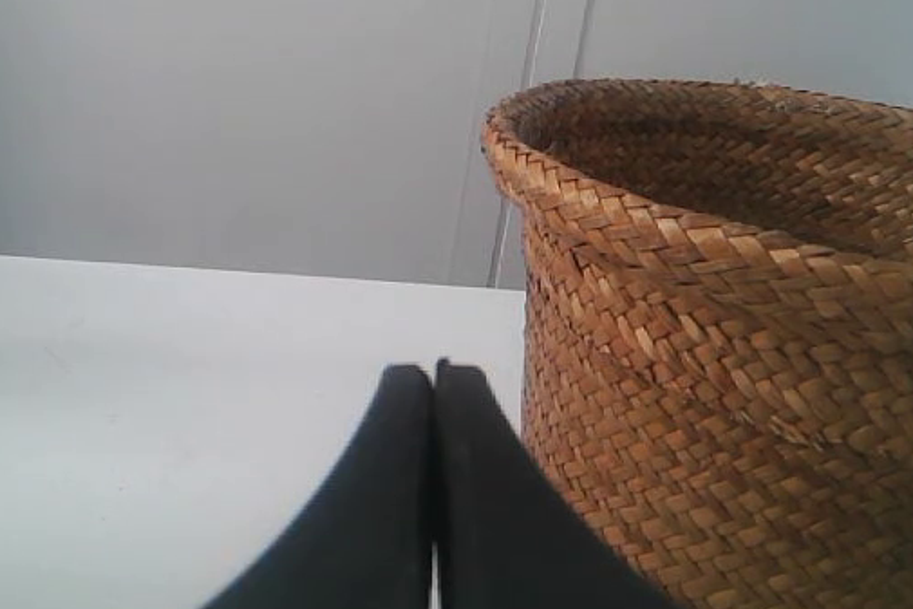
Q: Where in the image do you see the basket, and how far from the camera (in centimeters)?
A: column 749, row 342, 24.0 cm
